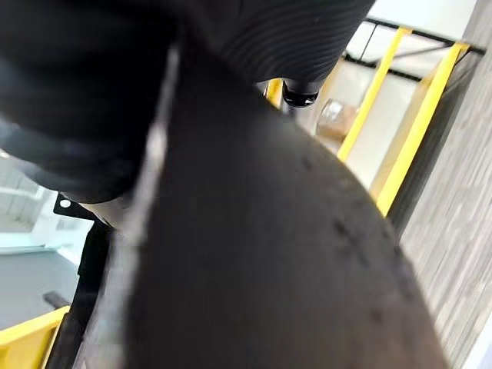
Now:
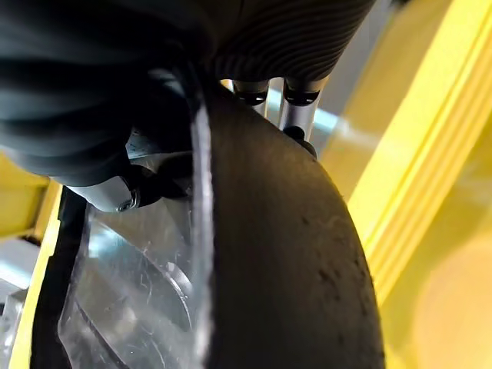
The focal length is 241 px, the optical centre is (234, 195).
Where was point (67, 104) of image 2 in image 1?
on the gripper
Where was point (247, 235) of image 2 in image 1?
on the gripper
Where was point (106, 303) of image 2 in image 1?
out of view
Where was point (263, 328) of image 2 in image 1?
on the gripper
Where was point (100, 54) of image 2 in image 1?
on the gripper
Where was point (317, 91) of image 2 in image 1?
on the gripper
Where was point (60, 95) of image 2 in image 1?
on the gripper
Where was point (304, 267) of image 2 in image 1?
on the gripper
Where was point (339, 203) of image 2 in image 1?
on the gripper
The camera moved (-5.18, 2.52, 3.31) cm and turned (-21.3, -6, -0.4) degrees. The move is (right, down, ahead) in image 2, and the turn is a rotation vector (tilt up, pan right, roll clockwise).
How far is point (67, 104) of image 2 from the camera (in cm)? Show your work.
Same point in image 1: it moves with the camera, so can't triangulate
Depth by eye ≈ 5.5 cm
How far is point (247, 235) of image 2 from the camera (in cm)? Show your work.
Same point in image 1: it moves with the camera, so can't triangulate
Depth by eye ≈ 4.6 cm
